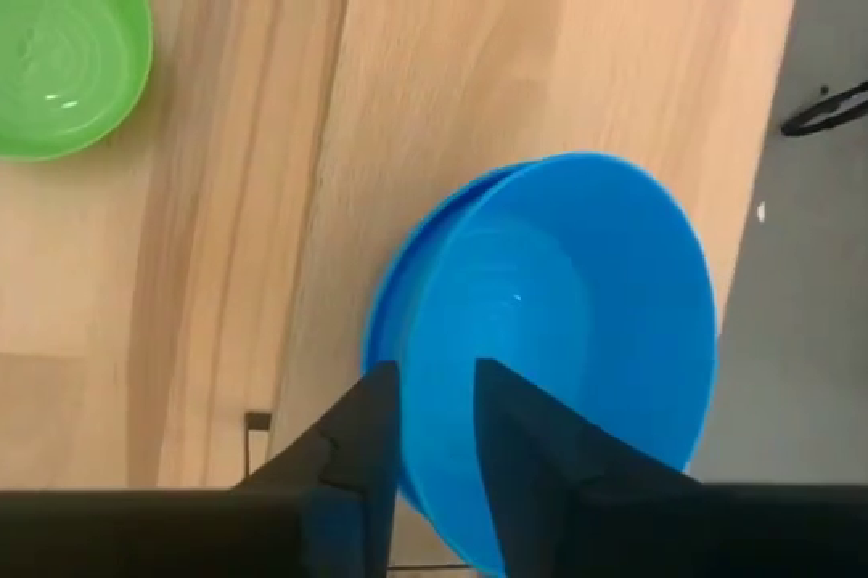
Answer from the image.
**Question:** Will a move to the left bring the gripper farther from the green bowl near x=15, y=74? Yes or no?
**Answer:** No

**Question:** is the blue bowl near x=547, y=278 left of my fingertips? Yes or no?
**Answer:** No

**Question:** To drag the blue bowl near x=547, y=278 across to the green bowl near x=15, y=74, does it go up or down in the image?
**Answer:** up

